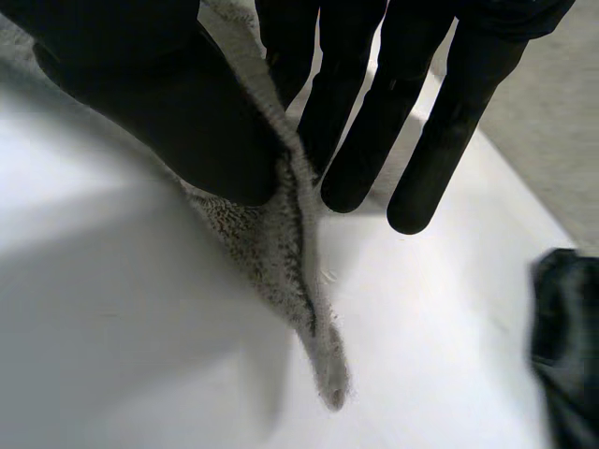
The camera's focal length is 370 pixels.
Distance from the surface at <473, 419> to the surface at <153, 199>? Answer: About 199 mm
Does the surface at <80, 258> or the surface at <473, 419> sit farther from the camera? Answer: The surface at <473, 419>
Which one is more distant from the lens: the surface at <533, 144> or the surface at <401, 325>? Answer: The surface at <533, 144>
Which lies at the greater depth: the surface at <567, 193> or the surface at <70, 377>? Answer: The surface at <567, 193>
